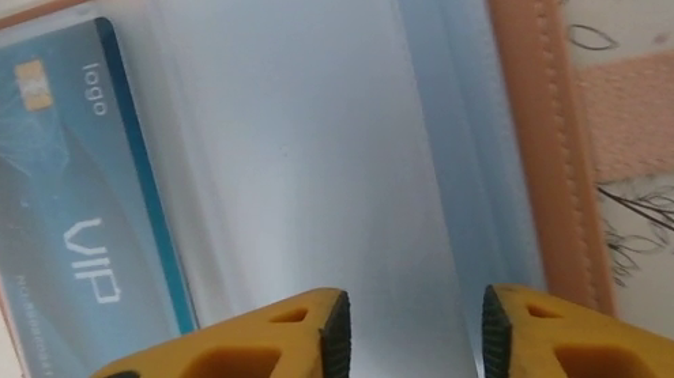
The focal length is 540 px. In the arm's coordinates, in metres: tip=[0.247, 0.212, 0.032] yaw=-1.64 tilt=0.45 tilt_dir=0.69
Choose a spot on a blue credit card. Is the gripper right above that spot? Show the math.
Blue credit card: at (81, 248)
Where the gripper would land: (439, 280)
Offset right in the picture: about -0.090 m
Offset up in the picture: about -0.002 m
Picture right, in the arm's axes = (cos(yaw), sin(yaw)) = (cos(-1.64), sin(-1.64)) = (-0.069, -0.998)
Picture up, in the arm's axes = (-sin(yaw), cos(yaw)) = (0.998, -0.069)
Move = offset right * picture right + offset up * picture up = -0.090 * (-0.069, -0.998) + (-0.002) * (0.998, -0.069) = (0.004, 0.090) m
Goal = tip + move = (0.247, 0.212) + (0.004, 0.090) = (0.251, 0.302) m
Distance to move = sqrt(0.004^2 + 0.090^2) = 0.090 m
Lined up (within 0.02 m)? 0.090 >= 0.02, so no
